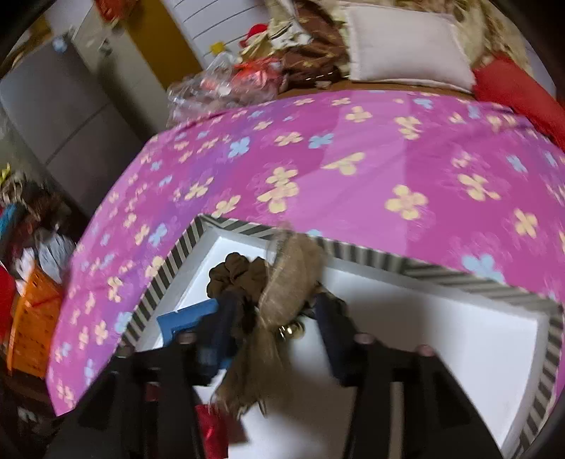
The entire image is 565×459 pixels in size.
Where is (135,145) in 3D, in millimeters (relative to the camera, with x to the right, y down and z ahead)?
(-823, -577, 1009)

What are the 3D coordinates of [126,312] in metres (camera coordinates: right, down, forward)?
(-0.182, 0.088, 0.215)

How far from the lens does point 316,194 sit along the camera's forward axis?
0.200 m

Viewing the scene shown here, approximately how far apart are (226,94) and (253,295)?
28.90 inches

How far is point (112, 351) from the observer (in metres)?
0.189

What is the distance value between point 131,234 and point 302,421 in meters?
0.364

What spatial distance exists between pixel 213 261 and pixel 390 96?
39.9cm

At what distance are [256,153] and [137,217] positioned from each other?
0.811 ft

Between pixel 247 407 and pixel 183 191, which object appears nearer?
pixel 247 407

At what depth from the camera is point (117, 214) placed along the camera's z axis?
1.340ft

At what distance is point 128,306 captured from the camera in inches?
8.68

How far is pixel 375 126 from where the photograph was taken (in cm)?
24.0

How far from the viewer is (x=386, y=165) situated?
18.6 centimetres

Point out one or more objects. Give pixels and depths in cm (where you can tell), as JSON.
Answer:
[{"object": "tan burlap bow", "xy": [286, 282], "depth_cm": 12.1}, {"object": "pink flowered bedspread", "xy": [388, 159], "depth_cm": 18.9}, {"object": "orange crate", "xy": [32, 318]}, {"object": "brown scrunchie", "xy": [233, 279], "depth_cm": 15.9}]

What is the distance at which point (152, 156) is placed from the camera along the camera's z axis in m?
0.487

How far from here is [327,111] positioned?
1.041ft

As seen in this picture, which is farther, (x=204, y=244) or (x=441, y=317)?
(x=204, y=244)
